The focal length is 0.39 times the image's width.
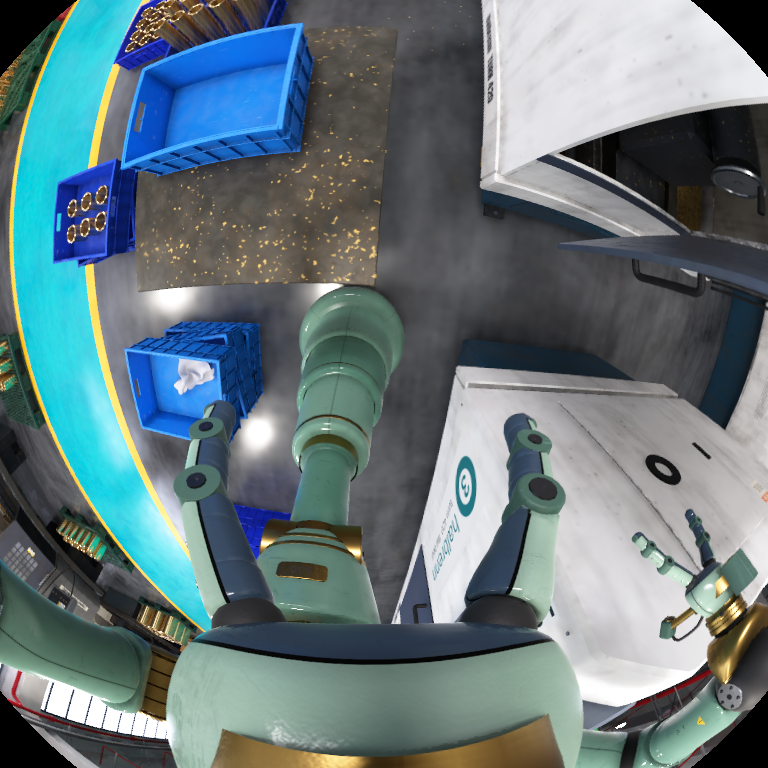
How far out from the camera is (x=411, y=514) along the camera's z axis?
200.8 cm

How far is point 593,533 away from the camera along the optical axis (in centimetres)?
36.1

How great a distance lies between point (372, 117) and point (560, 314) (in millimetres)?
1375

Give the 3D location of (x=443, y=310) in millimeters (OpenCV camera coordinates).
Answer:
(289, -357, 1388)

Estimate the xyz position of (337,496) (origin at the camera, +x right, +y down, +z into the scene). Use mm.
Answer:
(-75, 182, 452)

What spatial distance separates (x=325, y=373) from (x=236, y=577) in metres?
0.716

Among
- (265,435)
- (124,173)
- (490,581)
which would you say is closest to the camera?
(490,581)

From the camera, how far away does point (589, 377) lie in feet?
3.386

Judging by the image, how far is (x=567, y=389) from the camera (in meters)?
0.919

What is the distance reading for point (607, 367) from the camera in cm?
130.0

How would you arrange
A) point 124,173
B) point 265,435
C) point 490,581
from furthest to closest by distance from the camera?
point 265,435 → point 124,173 → point 490,581

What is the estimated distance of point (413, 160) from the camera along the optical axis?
107.0 cm

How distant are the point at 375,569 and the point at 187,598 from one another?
3407mm

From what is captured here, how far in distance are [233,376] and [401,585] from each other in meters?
2.642

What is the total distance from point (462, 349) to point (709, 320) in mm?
2478

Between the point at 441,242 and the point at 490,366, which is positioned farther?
the point at 441,242

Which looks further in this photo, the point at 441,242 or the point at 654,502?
the point at 441,242

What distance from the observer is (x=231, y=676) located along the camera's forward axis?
1.6 centimetres

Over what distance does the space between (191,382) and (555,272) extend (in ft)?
6.045

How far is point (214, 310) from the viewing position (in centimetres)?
132.7

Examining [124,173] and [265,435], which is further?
[265,435]

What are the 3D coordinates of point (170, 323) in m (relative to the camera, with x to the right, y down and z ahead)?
(-1.192, -0.338, 1.333)

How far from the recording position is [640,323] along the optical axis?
1428 mm
